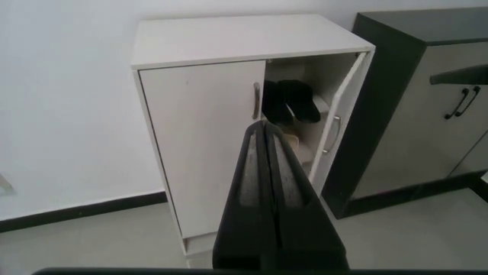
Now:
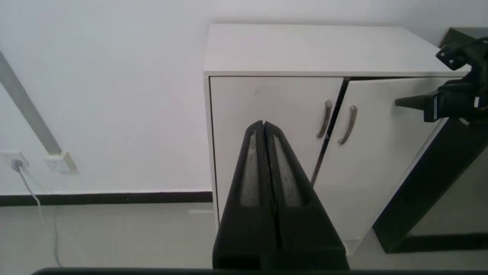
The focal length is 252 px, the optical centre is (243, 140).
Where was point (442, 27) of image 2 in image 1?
[352, 13]
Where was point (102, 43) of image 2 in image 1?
[22, 49]
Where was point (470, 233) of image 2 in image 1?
[401, 189]
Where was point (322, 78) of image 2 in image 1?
[246, 62]
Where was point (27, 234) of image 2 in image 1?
out of view
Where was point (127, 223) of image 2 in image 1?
[83, 237]
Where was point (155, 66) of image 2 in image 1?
[87, 68]
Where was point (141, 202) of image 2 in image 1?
[95, 213]
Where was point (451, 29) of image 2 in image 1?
[358, 14]
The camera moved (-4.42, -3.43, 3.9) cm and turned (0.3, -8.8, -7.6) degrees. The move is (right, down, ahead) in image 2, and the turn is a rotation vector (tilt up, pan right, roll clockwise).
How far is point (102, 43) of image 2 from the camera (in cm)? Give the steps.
Same point in image 1: (22, 49)
Lens distortion: small
With the camera's turn undone = (22, 49) rotated by (-0.3, 8.8, 7.6) degrees = (95, 37)
Disparity in x = 95 - 102 = -7 px, too small to triangulate
Estimated depth ≈ 71.2 cm
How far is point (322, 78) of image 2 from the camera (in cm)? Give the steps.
Same point in image 1: (246, 62)
Lens distortion: small
With the camera's turn undone = (246, 62) rotated by (-0.3, 8.8, 7.6) degrees = (295, 66)
Disparity in x = 295 - 322 = -27 px
Pixels from centre = 295 - 243 = 52 px
Depth = (focal length × move right - pixels from centre × move ahead) / disparity = (252 × (-4.42) - 52 × 3.9) / (-27) = (-1113.84 - 202.8) / (-27) = -1316.64 / (-27) = 48.8 cm
